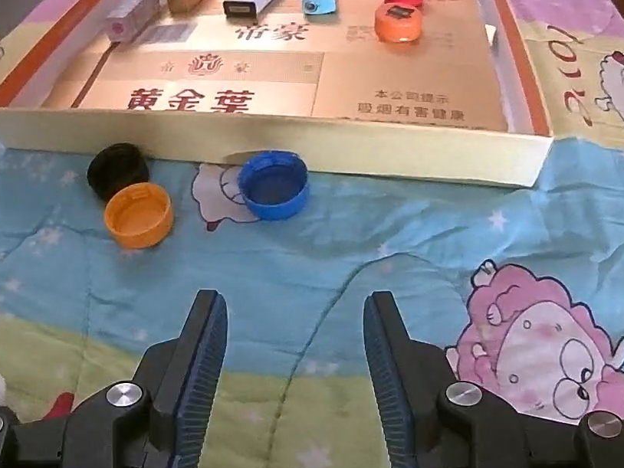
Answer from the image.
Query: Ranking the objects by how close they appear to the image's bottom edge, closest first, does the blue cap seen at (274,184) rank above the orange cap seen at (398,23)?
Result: Yes.
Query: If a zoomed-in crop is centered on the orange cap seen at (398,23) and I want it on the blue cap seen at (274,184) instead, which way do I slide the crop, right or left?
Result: Left.
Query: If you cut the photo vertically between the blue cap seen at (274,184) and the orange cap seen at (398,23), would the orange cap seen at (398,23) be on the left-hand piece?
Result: No.
